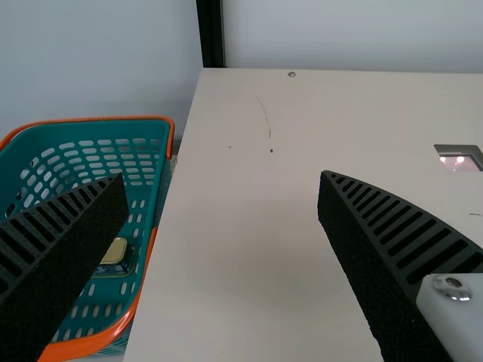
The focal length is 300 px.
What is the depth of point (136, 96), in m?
0.661
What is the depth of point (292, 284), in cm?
29.0
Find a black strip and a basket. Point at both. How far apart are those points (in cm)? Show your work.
Black strip: at (210, 11), depth ≈ 49.5 cm
Basket: at (54, 156), depth ≈ 54.0 cm
Gap in the image plane ≈ 38.0 cm
Depth gap = 54.0 - 49.5 = 4.5 cm
Straight-line distance = √(gap in the image plane² + depth gap²) = √(38.0² + 4.5²) = 38.3 cm
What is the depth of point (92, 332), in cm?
45.3
